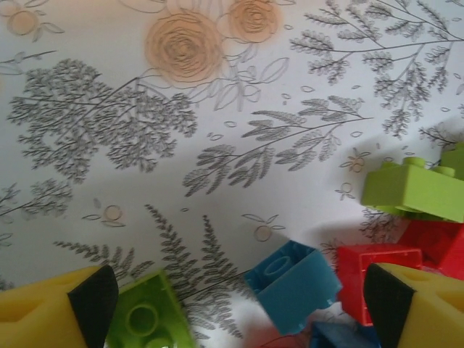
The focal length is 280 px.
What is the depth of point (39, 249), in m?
0.13
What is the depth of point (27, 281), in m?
0.12
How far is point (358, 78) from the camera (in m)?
0.16
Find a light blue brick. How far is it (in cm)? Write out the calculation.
Pixel: (293, 286)
Opposite edges: (263, 309), (327, 261)
Apparent size = √((327 - 263)² + (309 - 261)²) = 80 px
Physical size ≈ 3.1 cm
Distance from the camera = focal length × physical size / apparent size = 280 × 3.1 / 80 = 10.8 cm
